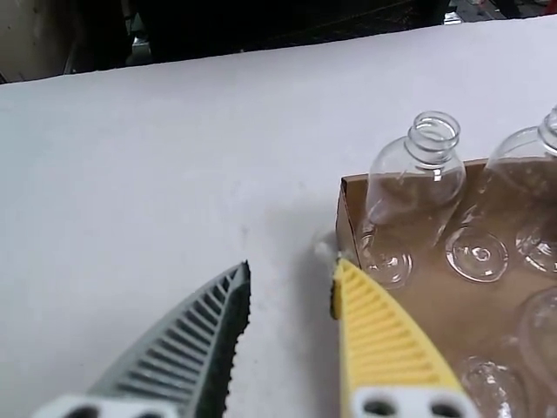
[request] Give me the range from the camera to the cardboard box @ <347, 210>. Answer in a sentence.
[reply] The cardboard box @ <347, 210> is at a depth of 8.7in.
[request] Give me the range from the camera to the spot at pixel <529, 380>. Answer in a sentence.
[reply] The spot at pixel <529, 380> is at a depth of 8.0in.
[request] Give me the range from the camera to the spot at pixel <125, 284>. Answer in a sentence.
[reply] The spot at pixel <125, 284> is at a depth of 9.8in.
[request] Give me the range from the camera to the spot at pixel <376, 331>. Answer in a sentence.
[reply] The spot at pixel <376, 331> is at a depth of 4.1in.
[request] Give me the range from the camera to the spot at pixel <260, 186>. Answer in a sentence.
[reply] The spot at pixel <260, 186> is at a depth of 11.7in.
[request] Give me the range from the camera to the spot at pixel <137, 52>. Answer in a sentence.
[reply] The spot at pixel <137, 52> is at a depth of 25.1in.
